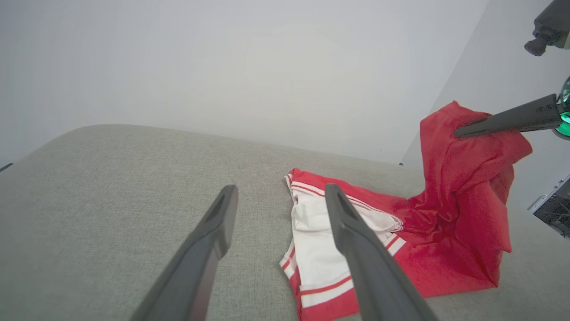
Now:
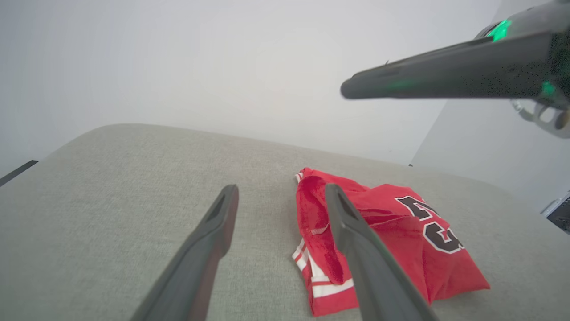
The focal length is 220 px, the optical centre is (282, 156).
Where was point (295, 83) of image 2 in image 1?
[284, 82]
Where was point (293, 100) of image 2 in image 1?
[282, 100]
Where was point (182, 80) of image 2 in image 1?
[167, 79]
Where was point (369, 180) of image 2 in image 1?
[360, 180]
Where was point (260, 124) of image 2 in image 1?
[249, 124]
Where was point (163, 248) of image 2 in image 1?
[140, 258]
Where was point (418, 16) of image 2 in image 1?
[408, 14]
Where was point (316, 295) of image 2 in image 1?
[305, 305]
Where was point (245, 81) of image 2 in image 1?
[233, 80]
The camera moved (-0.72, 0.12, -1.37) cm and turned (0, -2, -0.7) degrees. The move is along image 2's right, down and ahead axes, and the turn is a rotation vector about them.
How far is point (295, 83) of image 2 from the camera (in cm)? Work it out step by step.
In image 1: (284, 82)
Lens distortion: small
Corrected for the turn = (284, 82) rotated by (0, 2, 0.7) degrees = (293, 82)
Shift in x = 293 - 295 = -2 px, too small to triangulate
Depth ~ 66.2 cm
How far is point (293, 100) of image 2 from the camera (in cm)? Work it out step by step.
In image 1: (282, 100)
Lens distortion: small
Corrected for the turn = (282, 100) rotated by (0, 2, 0.7) degrees = (290, 100)
Shift in x = 290 - 293 = -3 px, too small to triangulate
Depth ~ 68.9 cm
